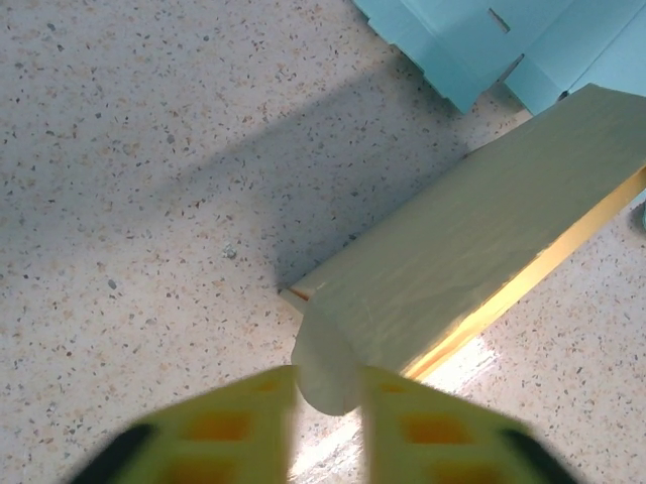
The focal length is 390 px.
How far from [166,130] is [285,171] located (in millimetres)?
70

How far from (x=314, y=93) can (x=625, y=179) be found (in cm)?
16.7

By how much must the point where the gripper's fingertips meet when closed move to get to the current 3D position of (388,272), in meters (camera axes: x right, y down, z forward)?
(0.020, -0.024, 0.036)

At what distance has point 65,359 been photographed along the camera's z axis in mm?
203

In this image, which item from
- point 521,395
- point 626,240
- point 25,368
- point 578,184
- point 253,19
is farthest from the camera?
point 626,240

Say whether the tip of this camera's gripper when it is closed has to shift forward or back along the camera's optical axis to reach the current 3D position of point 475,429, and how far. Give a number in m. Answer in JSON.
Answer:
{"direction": "back", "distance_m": 0.030}

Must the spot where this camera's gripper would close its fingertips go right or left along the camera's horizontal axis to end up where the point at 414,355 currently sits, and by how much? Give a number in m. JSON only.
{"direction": "right", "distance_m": 0.023}

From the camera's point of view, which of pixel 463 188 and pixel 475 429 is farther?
pixel 463 188

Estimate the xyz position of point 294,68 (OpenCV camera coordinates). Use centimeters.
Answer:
(-1.7, -10.4, 23.5)

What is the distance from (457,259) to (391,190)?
12.5cm

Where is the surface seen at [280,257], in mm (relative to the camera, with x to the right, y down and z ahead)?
(-25, 9, 229)

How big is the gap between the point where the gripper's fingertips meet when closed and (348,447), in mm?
165

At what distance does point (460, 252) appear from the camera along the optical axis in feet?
0.42

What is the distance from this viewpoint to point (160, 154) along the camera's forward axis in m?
0.22

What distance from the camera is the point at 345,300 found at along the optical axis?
12.3cm

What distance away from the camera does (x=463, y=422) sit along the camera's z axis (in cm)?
6.5

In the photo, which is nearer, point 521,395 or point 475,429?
point 475,429

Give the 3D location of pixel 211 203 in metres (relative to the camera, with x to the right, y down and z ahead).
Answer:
(-0.063, -0.022, 0.222)

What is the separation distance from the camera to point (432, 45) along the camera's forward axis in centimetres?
25.0

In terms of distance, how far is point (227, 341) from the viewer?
22.0 cm

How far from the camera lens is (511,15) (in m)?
0.27

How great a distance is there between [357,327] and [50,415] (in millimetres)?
185

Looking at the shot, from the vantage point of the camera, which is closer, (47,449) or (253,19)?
(47,449)

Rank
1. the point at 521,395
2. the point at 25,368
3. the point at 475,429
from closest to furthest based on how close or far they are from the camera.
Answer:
the point at 475,429 → the point at 25,368 → the point at 521,395

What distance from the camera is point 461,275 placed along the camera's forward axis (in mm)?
120

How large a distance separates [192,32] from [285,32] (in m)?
0.05

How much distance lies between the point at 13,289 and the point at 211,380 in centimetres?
11.2
